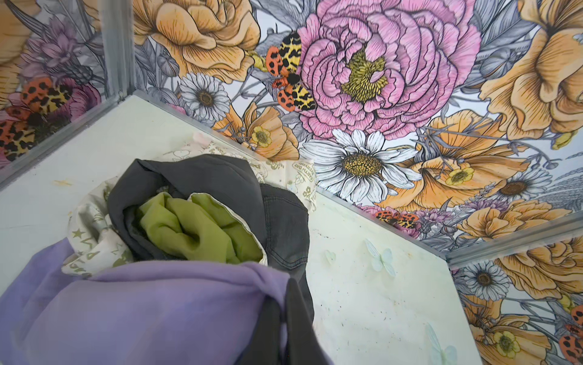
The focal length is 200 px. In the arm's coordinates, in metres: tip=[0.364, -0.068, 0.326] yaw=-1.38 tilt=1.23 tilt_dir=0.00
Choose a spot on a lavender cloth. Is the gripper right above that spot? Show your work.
Lavender cloth: at (41, 280)
Where the gripper would land: (184, 345)
Offset right in the image ≈ -0.169 m
Offset up in the image ≈ 0.044 m
Image right, in the arm's axes = (cos(yaw), sin(yaw)) = (cos(-1.38), sin(-1.38)) = (0.190, -0.982)
Image up, in the arm's axes = (-sin(yaw), cos(yaw)) = (0.982, 0.190)
Move = offset right · image right + offset up · image up = -0.169 · (0.190, -0.982) + 0.044 · (0.982, 0.190) = (0.011, 0.174) m
Target = tip + move = (0.364, -0.068) + (0.011, 0.174) = (0.375, 0.106) m
Length of the move = √(0.011² + 0.174²) = 0.174 m
Lined up (within 0.02 m)? 0.174 ≥ 0.02, so no
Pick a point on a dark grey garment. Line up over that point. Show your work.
Dark grey garment: at (274, 213)
Where the gripper would land: (184, 345)
Offset right in the image ≈ 0.104 m
Offset up in the image ≈ 0.197 m
Image right, in the arm's axes = (cos(yaw), sin(yaw)) = (cos(-1.38), sin(-1.38)) = (0.190, -0.982)
Image up, in the arm's axes = (-sin(yaw), cos(yaw)) = (0.982, 0.190)
Move = offset right · image right + offset up · image up = 0.104 · (0.190, -0.982) + 0.197 · (0.982, 0.190) = (0.213, -0.065) m
Target = tip + move = (0.364, -0.068) + (0.213, -0.065) = (0.577, -0.133) m
Length of the move = √(0.213² + (-0.065)²) = 0.223 m
Lined up already (within 0.02 m)? 0.223 ≥ 0.02, so no
